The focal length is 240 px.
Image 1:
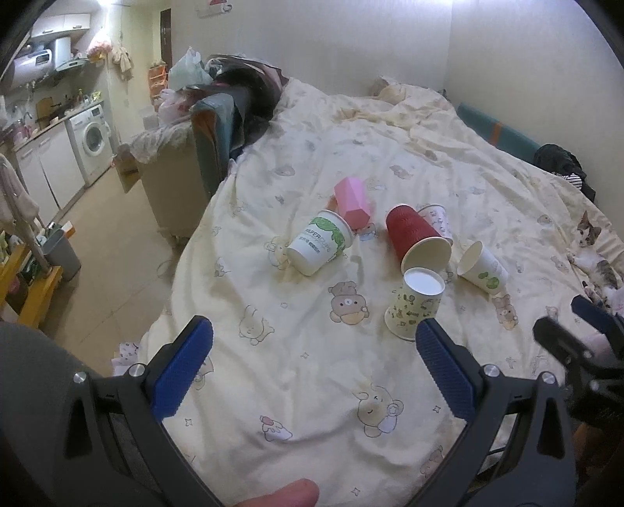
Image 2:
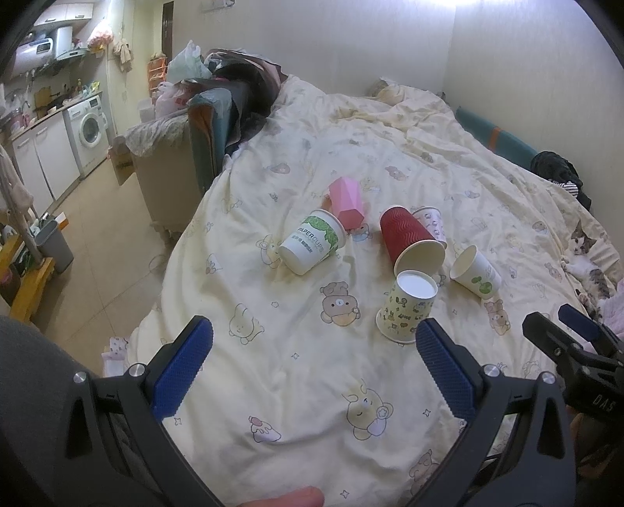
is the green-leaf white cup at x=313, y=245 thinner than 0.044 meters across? no
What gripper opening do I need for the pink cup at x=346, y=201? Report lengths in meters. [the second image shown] 0.059 meters
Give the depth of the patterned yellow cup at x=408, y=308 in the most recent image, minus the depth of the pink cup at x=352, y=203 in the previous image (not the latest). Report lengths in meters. -0.169 meters
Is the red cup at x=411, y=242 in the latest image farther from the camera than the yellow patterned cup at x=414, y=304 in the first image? yes
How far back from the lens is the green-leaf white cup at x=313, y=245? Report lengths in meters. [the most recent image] 0.323 meters
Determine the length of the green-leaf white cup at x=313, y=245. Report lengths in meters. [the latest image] 0.099 meters
